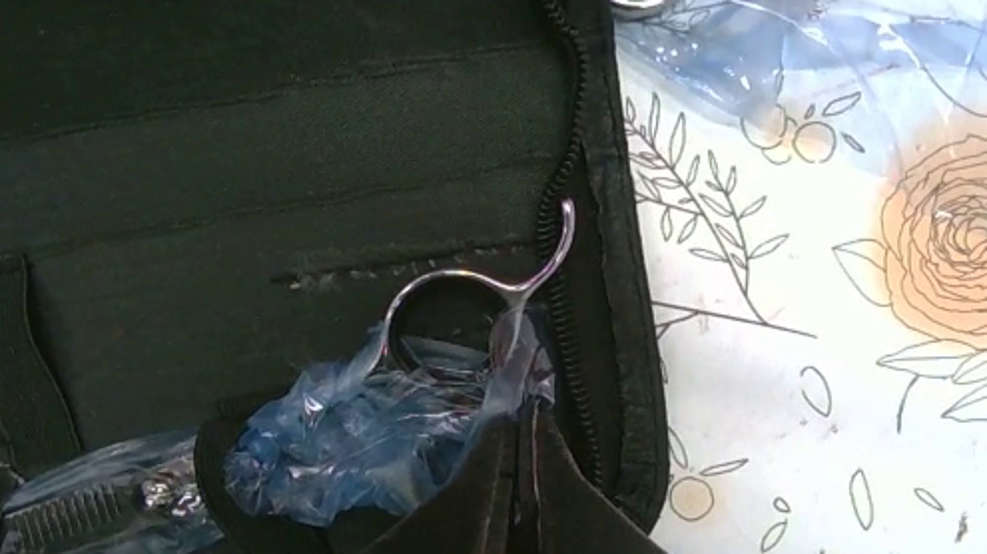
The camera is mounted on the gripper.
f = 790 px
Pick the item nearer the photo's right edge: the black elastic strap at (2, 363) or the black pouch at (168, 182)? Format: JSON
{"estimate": "the black pouch"}
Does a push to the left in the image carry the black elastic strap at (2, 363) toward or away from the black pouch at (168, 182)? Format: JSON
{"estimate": "away from"}
